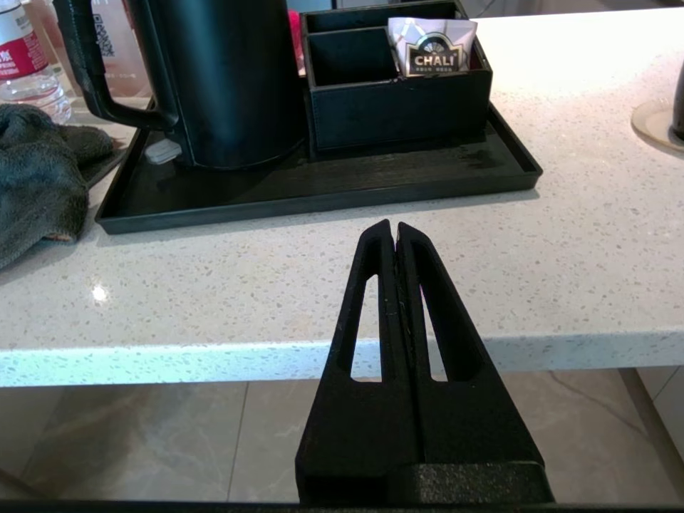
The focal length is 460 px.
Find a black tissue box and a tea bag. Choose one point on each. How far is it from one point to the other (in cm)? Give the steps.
Black tissue box: pixel (373, 105), depth ≈ 41.2 cm
Tea bag: pixel (434, 41), depth ≈ 42.0 cm
Gap across the image ≈ 8.4 cm
Depth gap = 42.0 - 41.2 = 0.8 cm
Total distance = sqrt(gap across the image^2 + depth gap^2) = sqrt(8.4^2 + 0.8^2) = 8.4 cm
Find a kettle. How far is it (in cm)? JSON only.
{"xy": [215, 43], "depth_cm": 34.9}
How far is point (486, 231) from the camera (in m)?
0.350
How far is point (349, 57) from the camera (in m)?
0.460
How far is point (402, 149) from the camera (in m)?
0.432
